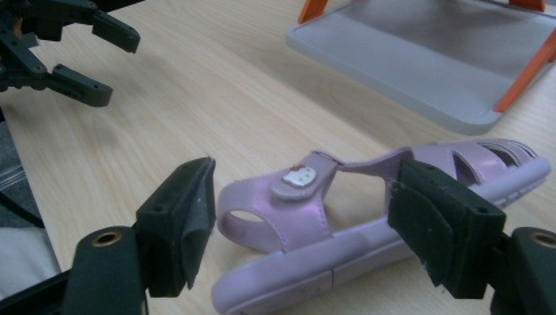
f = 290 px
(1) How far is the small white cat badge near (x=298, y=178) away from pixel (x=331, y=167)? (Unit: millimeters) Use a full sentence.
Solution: The distance from the small white cat badge near (x=298, y=178) to pixel (x=331, y=167) is 23 millimeters.
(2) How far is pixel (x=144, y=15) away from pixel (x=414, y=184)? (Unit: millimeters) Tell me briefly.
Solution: The distance from pixel (x=144, y=15) to pixel (x=414, y=184) is 460 millimeters.
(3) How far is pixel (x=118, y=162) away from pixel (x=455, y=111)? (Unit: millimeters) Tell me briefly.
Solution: The distance from pixel (x=118, y=162) to pixel (x=455, y=111) is 281 millimeters.
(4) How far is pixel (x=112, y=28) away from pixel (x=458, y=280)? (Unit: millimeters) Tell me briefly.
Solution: The distance from pixel (x=112, y=28) to pixel (x=458, y=280) is 316 millimeters.
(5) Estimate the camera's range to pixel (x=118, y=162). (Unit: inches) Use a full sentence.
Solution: Seen from the camera, pixel (x=118, y=162) lies at a depth of 9.2 inches.
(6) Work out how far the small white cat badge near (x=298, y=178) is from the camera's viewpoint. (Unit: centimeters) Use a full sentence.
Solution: Relative to the camera, the small white cat badge near (x=298, y=178) sits at a depth of 13.4 centimeters.
